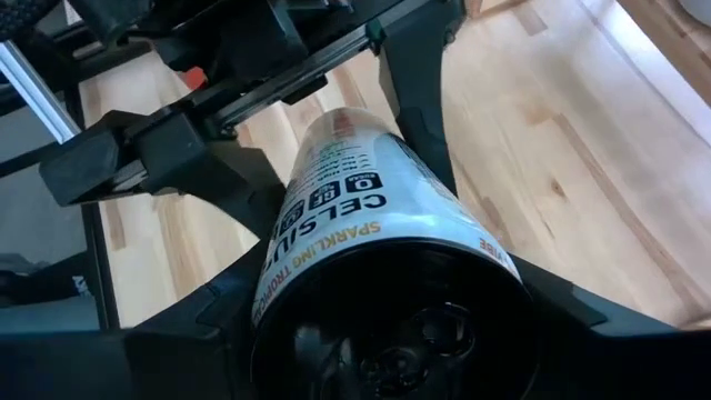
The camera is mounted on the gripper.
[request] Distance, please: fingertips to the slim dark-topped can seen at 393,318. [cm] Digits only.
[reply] 4.3
